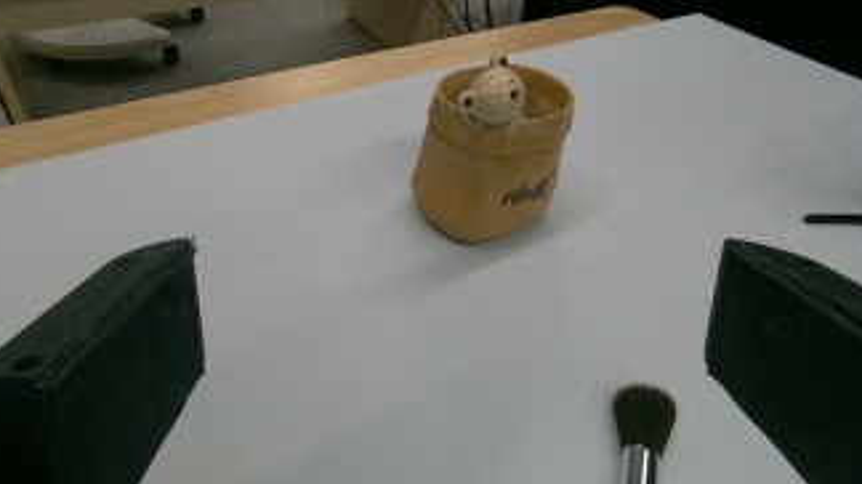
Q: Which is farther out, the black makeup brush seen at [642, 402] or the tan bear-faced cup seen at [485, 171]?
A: The tan bear-faced cup, by depth.
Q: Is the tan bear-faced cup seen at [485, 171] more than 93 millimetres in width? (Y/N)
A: N
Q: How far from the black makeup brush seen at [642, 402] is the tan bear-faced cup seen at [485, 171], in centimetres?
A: It comes to 13.2 centimetres.
